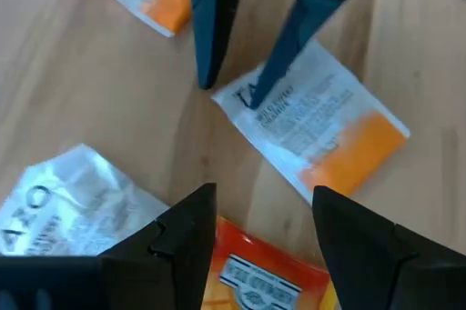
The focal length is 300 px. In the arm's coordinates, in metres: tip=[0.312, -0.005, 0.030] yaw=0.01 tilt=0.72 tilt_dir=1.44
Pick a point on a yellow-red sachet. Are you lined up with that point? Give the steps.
Yellow-red sachet: pixel (250, 275)
Spot straight below the gripper: (259, 211)
Offset right in the picture ≈ -0.004 m
Offset up in the picture ≈ -0.027 m
Picture right, in the arm's axes = (cos(yaw), sin(yaw)) = (cos(0.01), sin(0.01)) = (1.000, 0.010)
Picture up, in the arm's axes = (-sin(yaw), cos(yaw)) = (-0.010, 1.000)
Move = offset right × picture right + offset up × picture up = -0.004 × (1.000, 0.010) + (-0.027) × (-0.010, 1.000) = (-0.004, -0.027) m
Target = tip + move = (0.312, -0.005) + (-0.004, -0.027) = (0.308, -0.032) m
Distance to move = √((-0.004)² + (-0.027)²) = 0.027 m
Lined up (within 0.02 m)? 0.027 ≥ 0.02, so no
